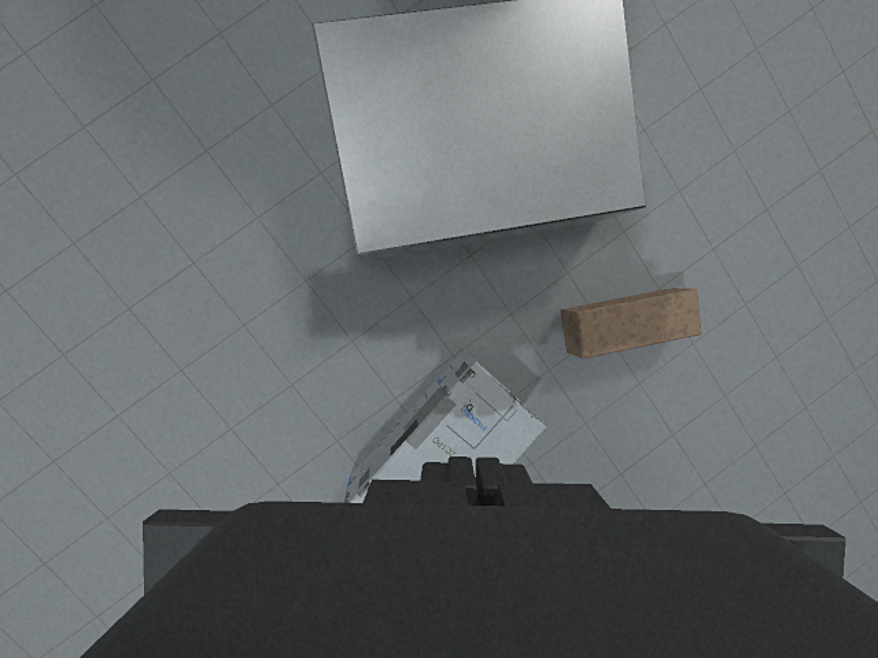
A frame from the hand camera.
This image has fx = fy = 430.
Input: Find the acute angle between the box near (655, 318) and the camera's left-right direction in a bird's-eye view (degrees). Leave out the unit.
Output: 10
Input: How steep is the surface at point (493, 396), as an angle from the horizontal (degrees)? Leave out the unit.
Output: 0
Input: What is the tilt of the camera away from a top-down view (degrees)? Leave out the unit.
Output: 9
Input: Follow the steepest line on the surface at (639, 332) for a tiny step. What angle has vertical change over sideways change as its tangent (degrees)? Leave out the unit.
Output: 0
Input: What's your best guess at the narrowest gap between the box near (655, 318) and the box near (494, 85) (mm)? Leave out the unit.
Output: 37
